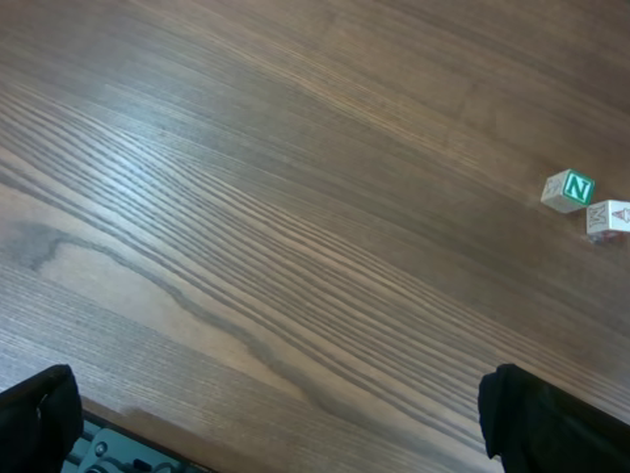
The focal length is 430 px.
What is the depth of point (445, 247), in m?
0.419
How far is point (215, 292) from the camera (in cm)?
39.1
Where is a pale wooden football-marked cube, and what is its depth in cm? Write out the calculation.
Position in the image: (567, 192)
Edges: (559, 212), (576, 172)
Size in pixels = √((576 − 559)² + (212 − 172)²) = 43 px
Actual size ≈ 4.2 cm
Distance from the camera = focal length × actual size / size in pixels = 430 × 4.2 / 43 = 42.0 cm
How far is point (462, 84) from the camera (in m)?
0.453
